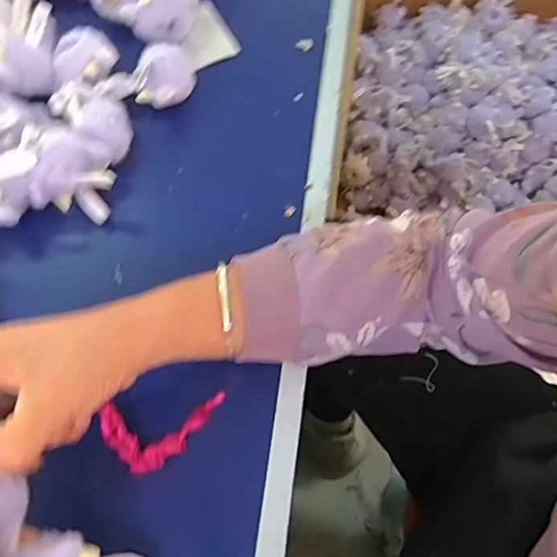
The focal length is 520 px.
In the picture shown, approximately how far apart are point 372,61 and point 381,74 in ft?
0.117

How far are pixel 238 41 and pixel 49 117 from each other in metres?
0.202

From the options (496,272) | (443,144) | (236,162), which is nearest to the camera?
(496,272)

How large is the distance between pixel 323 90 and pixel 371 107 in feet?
1.807

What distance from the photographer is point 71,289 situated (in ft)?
1.380

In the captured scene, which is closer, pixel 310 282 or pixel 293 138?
pixel 310 282

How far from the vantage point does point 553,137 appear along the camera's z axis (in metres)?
0.944

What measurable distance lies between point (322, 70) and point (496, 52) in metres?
0.655

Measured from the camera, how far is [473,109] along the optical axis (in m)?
0.947

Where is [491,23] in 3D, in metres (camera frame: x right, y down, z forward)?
(0.411, -0.493, 1.010)

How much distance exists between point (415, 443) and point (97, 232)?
36.2cm

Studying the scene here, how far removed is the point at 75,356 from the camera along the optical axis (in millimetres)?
297

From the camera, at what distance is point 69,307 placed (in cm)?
41.5

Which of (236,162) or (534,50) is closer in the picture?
(236,162)

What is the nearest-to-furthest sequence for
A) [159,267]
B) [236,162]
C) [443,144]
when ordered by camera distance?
[159,267] → [236,162] → [443,144]

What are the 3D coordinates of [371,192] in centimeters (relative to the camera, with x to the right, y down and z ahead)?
(18.5, -17.0, 103.6)

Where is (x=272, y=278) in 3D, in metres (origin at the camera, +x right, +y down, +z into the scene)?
(-0.005, 0.000, 0.376)

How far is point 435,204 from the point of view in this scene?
988 millimetres

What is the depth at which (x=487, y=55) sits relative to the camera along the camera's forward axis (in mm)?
1012

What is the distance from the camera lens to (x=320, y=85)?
1.691 feet

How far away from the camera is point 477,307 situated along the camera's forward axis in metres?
0.339

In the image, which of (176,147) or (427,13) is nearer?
(176,147)

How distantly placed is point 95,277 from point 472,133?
782 mm
